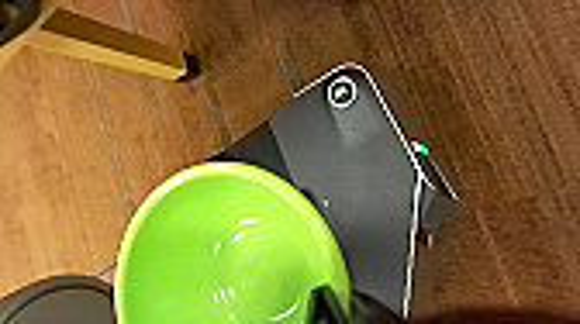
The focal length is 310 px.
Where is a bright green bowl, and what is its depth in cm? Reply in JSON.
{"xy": [229, 253], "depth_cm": 18.1}
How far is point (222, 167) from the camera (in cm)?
16.8
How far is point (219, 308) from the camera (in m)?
0.168
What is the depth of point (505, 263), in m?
0.718
